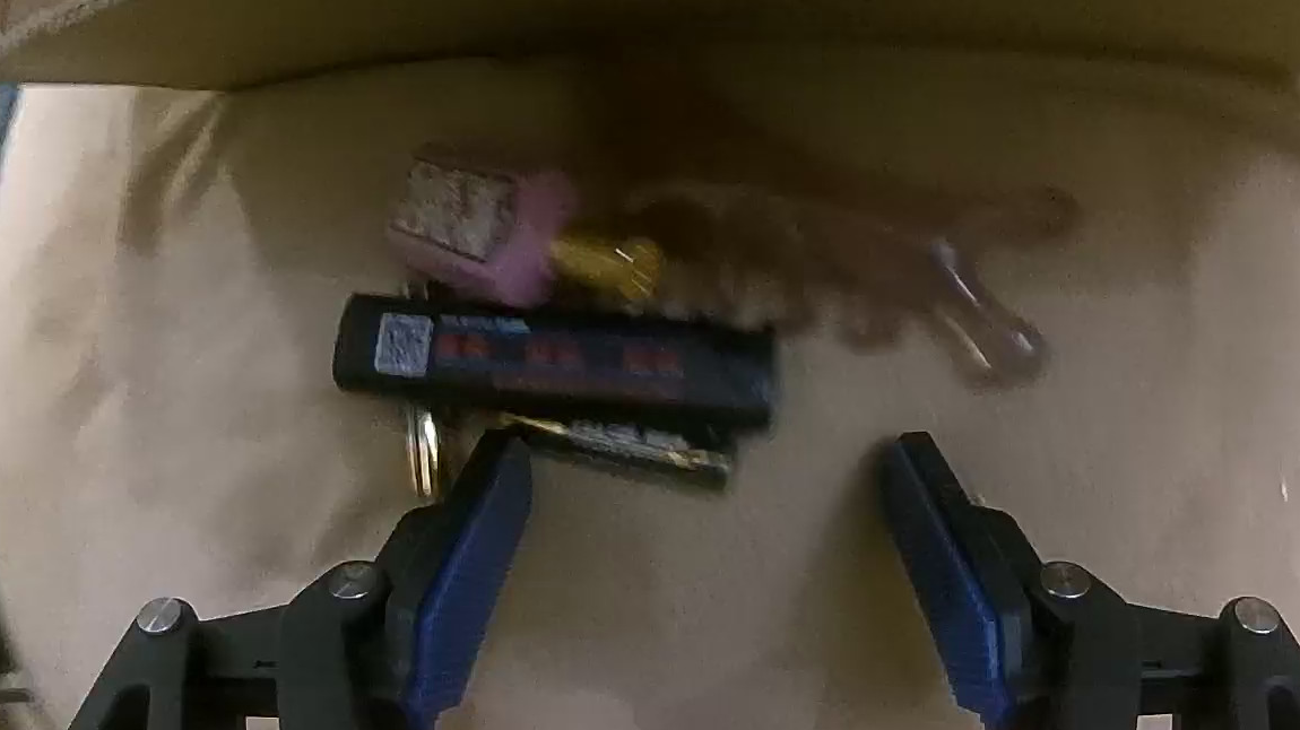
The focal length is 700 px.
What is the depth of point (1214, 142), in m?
0.12
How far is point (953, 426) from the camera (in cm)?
11.6
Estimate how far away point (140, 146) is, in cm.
16.0
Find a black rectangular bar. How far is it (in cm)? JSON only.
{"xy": [555, 363], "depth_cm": 11.6}
